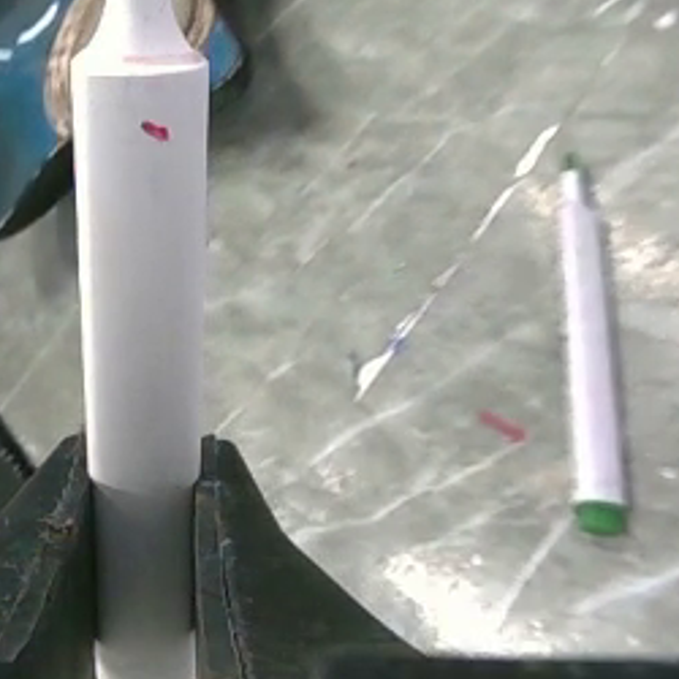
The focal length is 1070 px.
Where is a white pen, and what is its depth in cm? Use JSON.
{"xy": [139, 80], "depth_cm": 9.7}
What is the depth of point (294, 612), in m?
0.086
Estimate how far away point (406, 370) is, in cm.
33.7
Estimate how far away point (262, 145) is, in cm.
40.9
